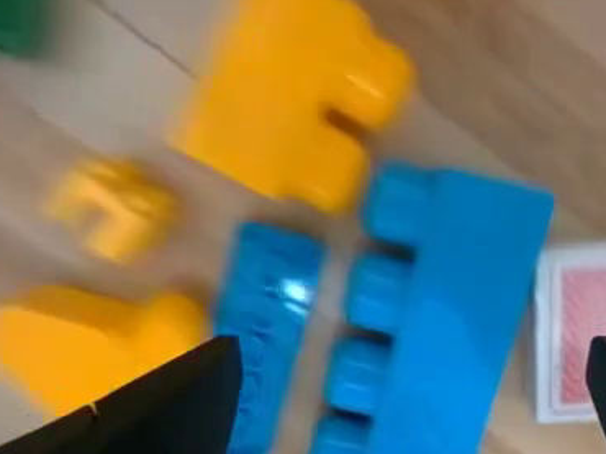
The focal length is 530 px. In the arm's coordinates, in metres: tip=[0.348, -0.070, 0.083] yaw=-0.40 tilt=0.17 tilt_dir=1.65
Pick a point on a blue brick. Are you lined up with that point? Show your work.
Blue brick: pixel (429, 340)
Where the gripper would land: (421, 286)
Gap right in the image ≈ 0.002 m
Gap up in the image ≈ -0.019 m
Image right, in the arm's axes = (cos(yaw), sin(yaw)) = (cos(-0.40), sin(-0.40)) = (0.921, -0.389)
Image up, in the arm's axes = (-sin(yaw), cos(yaw)) = (0.389, 0.921)
Move = gap right * image right + gap up * image up = 0.002 * (0.921, -0.389) + (-0.019) * (0.389, 0.921) = (-0.006, -0.018) m
Goal = tip + move = (0.348, -0.070) + (-0.006, -0.018) = (0.342, -0.088) m
Length of the move = sqrt((-0.006)^2 + (-0.018)^2) = 0.019 m
Lined up (within 0.02 m)? 0.019 < 0.02, so yes
